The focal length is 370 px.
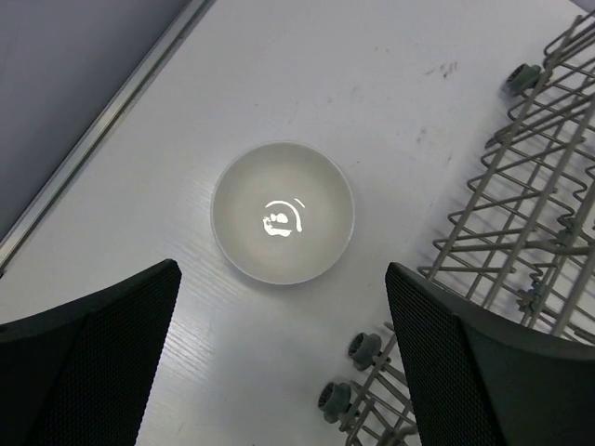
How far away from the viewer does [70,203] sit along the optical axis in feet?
1.103

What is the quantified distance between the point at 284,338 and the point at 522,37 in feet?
1.407

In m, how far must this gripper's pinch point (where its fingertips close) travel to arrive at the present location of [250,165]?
0.185

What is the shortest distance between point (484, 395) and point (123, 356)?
9.1 cm

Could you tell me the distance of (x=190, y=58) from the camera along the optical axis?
14.43 inches

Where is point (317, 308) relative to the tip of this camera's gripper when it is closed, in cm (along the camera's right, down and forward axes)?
(2.6, 6.2, 20.1)

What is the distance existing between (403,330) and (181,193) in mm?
277

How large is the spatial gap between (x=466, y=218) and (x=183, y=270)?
27.3 centimetres

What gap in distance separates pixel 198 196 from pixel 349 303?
0.179 m

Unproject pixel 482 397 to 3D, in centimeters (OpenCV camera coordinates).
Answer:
(3.7, 3.4, 7.2)

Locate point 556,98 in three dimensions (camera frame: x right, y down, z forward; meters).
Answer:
(0.286, -0.139, 0.396)

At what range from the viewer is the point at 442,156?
386mm

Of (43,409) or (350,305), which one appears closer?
(43,409)

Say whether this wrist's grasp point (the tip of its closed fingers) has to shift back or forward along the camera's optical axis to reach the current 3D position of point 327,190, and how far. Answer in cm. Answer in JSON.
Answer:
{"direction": "forward", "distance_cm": 18.0}

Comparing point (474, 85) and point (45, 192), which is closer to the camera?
point (45, 192)

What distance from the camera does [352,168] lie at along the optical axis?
373 mm

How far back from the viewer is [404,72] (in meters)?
0.393

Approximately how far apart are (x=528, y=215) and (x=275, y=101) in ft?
0.939

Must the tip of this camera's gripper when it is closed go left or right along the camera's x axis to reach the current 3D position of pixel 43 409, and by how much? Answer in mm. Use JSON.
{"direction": "left", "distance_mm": 44}

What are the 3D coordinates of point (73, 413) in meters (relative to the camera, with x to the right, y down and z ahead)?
(-0.049, 0.042, 0.080)

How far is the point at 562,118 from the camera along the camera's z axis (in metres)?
0.378

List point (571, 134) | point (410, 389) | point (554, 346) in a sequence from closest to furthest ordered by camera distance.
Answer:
point (554, 346)
point (410, 389)
point (571, 134)

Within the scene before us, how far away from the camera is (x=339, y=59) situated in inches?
15.19

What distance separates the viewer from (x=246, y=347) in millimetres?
338

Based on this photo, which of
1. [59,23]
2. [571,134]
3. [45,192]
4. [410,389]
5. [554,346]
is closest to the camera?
[554,346]

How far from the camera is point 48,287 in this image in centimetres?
32.5
